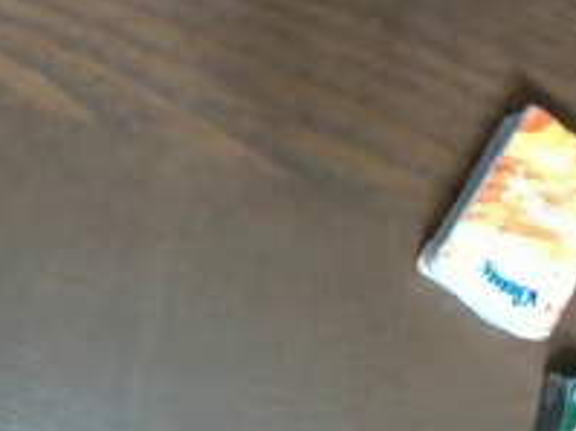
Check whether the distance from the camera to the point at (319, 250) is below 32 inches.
yes

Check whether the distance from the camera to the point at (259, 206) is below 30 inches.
yes

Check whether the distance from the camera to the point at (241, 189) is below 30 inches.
yes

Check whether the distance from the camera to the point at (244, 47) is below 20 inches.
yes

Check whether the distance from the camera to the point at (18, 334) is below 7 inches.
no

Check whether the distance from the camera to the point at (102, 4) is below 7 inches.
no

